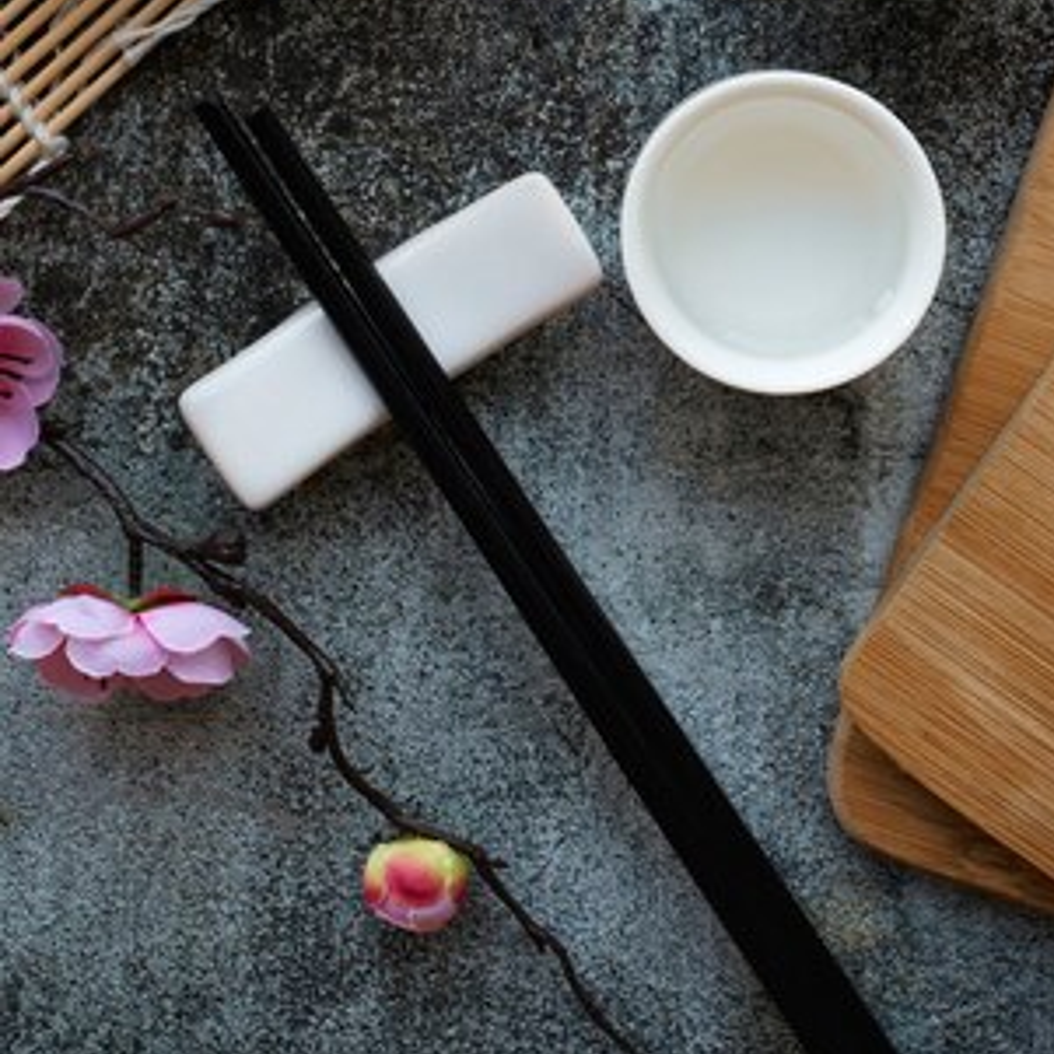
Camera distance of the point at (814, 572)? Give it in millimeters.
about 545 mm
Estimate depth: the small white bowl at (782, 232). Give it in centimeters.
about 52.9 cm
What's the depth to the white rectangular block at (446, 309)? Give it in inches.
about 20.7 in
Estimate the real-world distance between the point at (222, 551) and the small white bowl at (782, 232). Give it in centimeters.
about 10.1 cm
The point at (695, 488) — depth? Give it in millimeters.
about 545 mm
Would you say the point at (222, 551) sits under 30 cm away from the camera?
no
